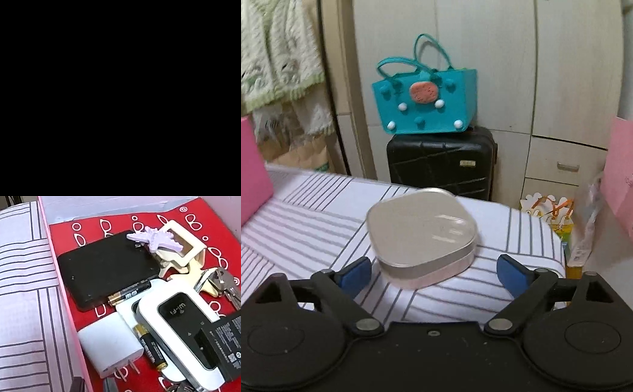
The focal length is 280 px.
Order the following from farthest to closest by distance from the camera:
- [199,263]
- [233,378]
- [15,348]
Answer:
[199,263] > [15,348] > [233,378]

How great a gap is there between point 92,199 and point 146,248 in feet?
0.284

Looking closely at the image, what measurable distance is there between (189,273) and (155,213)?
0.348ft

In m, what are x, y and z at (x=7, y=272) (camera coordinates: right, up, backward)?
(-0.127, 0.026, -0.298)

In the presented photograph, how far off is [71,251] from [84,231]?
41mm

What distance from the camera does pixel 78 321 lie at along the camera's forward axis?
252 mm

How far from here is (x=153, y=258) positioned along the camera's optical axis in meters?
0.273

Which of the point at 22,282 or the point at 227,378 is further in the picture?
the point at 22,282

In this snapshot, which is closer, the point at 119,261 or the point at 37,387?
the point at 37,387

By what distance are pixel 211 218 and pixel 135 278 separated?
0.451 ft

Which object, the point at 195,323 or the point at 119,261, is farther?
the point at 119,261

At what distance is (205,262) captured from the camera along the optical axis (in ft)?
0.942

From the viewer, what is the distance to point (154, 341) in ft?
0.736

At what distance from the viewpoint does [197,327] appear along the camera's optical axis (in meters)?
0.225

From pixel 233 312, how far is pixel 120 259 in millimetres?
122

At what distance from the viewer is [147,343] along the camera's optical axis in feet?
0.735

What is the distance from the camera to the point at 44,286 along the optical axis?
0.286 meters

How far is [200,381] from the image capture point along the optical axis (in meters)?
0.200

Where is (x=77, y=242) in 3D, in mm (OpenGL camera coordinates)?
(-46, 57, -297)

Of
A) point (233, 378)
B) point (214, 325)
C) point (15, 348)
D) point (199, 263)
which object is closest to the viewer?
point (233, 378)

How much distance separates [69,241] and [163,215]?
4.90 inches

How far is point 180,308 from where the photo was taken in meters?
0.234

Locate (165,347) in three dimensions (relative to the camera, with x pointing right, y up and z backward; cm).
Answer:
(3.6, -4.2, -21.7)
